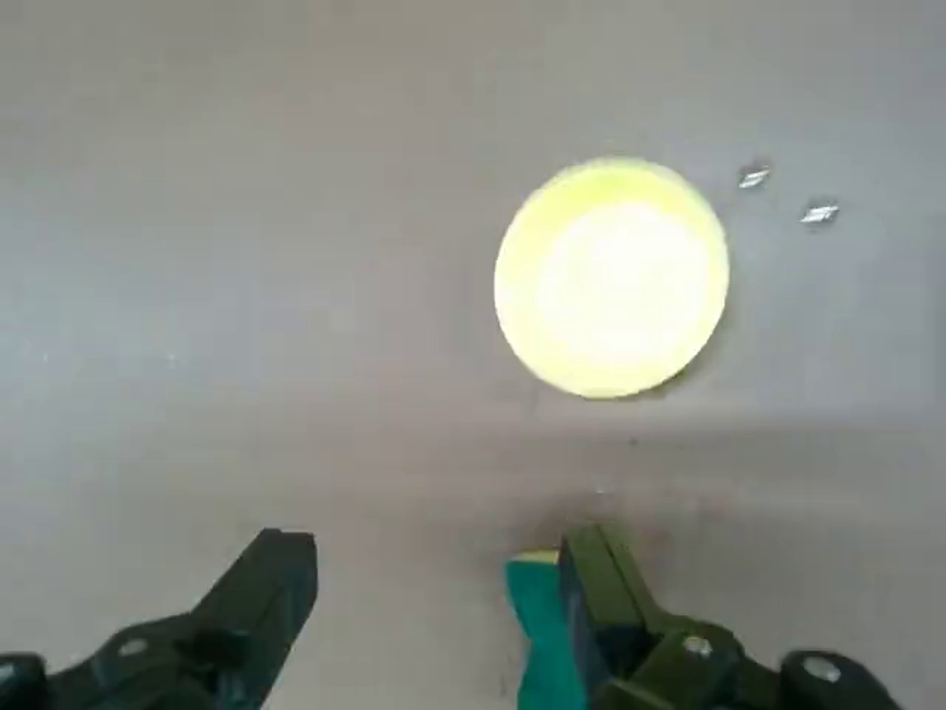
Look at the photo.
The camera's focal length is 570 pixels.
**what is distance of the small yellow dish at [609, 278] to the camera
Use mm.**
About 332 millimetres

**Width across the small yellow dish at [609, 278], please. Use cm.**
About 12.1 centimetres

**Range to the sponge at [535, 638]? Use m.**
About 0.330 metres

